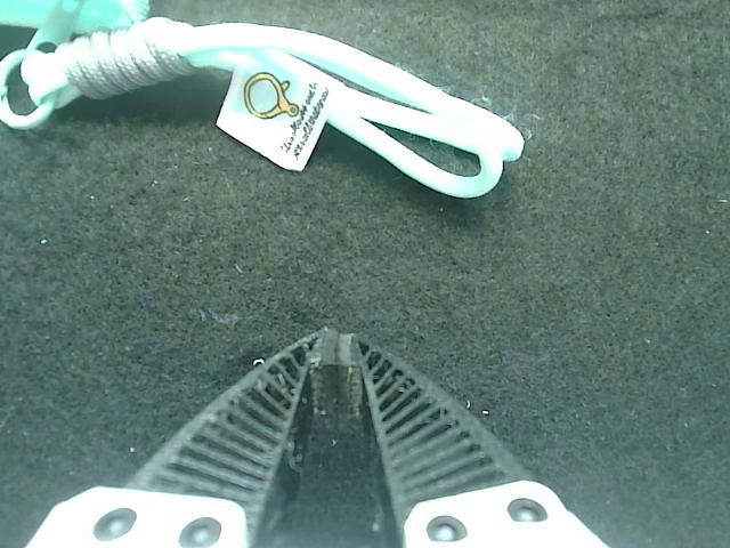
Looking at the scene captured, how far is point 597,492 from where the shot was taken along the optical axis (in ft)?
0.468

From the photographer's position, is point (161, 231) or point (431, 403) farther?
point (161, 231)

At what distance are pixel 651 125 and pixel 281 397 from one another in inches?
5.31

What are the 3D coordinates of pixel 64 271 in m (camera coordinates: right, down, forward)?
(-0.092, 0.002, 0.161)

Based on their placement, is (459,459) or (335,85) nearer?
(459,459)

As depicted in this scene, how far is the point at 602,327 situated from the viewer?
0.149m

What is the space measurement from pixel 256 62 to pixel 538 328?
0.376 ft

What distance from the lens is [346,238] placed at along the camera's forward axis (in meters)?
0.158

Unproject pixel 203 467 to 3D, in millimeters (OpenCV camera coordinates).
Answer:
(-26, 34, 88)

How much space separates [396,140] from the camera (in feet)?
0.530

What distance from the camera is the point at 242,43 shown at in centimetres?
15.0

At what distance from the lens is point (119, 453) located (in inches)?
5.65

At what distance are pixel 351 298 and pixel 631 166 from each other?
9.2 centimetres

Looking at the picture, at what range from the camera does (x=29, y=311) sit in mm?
160

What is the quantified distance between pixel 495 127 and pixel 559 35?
0.043m

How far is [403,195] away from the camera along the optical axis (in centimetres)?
15.9

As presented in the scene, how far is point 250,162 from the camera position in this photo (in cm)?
16.4

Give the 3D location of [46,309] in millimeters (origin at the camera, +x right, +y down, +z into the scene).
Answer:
(-96, 14, 160)

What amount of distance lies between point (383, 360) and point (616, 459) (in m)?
0.076
